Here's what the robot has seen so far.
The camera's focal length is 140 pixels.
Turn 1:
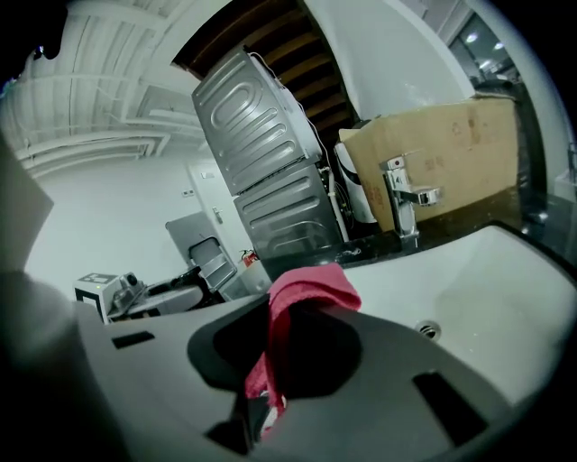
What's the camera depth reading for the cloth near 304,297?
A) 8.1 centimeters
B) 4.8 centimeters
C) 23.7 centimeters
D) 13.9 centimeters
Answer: A
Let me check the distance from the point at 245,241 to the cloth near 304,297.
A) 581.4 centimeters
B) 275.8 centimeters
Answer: B
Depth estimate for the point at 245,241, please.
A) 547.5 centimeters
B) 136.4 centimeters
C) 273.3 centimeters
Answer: C
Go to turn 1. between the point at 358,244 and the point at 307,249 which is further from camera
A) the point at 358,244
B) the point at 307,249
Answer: B
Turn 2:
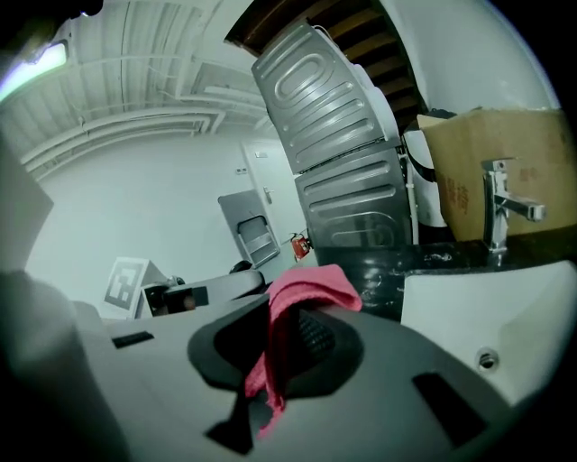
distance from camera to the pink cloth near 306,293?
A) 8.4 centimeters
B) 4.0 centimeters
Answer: A
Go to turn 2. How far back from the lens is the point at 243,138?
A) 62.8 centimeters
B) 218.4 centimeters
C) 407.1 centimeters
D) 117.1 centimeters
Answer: B
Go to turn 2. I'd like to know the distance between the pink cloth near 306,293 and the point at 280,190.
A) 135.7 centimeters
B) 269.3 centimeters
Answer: B
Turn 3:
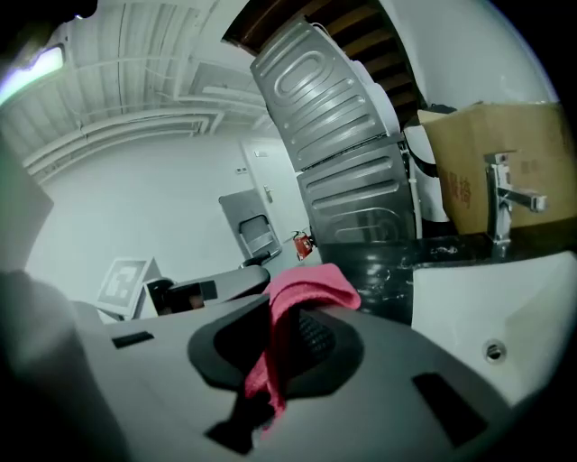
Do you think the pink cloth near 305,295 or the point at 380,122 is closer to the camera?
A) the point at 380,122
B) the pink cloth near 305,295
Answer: B
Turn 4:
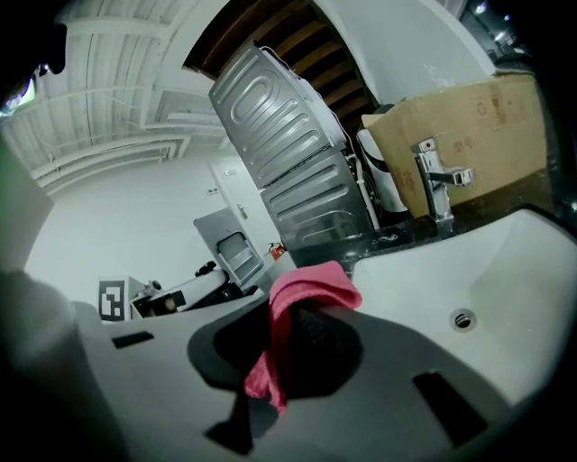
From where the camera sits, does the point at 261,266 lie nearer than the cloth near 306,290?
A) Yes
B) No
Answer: B
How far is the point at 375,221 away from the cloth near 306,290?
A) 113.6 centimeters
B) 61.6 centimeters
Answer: B
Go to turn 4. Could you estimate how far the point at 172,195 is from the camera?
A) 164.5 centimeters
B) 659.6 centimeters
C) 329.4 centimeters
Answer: A
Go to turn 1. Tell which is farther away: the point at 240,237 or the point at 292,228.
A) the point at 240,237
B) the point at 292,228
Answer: A
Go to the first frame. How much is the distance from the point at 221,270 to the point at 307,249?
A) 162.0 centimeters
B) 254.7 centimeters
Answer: A
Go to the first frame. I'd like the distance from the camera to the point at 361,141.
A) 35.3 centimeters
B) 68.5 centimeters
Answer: A
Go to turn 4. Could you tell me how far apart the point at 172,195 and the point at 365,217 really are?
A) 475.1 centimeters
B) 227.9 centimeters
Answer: B
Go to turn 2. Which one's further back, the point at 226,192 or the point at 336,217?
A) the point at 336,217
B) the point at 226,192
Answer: B
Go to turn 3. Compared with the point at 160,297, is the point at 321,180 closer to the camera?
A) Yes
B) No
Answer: B
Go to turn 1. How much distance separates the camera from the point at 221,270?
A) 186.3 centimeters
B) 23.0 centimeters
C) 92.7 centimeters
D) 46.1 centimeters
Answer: A
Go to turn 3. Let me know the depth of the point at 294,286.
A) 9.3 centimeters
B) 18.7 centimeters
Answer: A
